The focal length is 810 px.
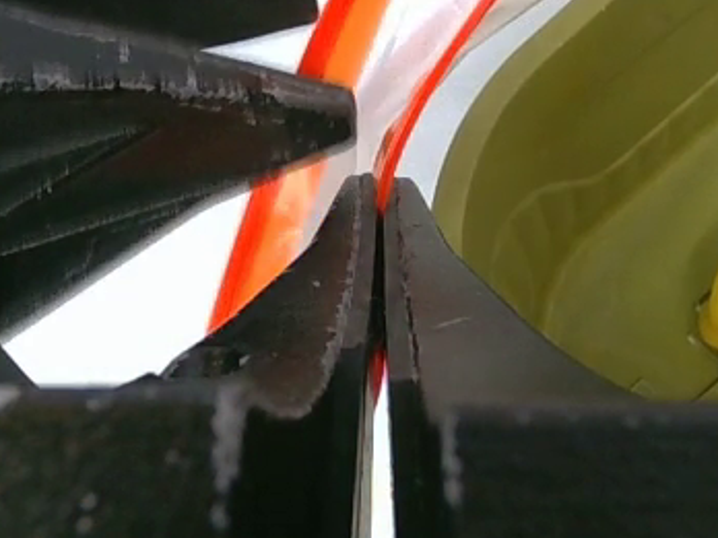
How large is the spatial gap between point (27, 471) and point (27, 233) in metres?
0.093

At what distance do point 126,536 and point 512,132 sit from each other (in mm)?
196

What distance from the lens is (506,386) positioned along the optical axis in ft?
0.229

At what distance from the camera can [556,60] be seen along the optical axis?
20.8 centimetres

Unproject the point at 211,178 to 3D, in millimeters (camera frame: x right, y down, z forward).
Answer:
(-24, -15, 133)

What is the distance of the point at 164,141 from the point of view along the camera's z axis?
12.0cm

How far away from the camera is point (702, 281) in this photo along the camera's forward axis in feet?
0.940

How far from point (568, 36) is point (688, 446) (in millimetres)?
186

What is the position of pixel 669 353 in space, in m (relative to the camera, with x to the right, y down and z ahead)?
(0.111, 0.030, 0.283)

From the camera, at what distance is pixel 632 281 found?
294 millimetres

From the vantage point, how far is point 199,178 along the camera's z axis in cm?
13.1

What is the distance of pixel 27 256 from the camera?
0.131 m

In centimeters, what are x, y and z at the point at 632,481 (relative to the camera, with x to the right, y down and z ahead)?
(1.2, 0.9, 3.6)

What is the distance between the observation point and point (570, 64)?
0.214m

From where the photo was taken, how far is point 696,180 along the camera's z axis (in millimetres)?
295
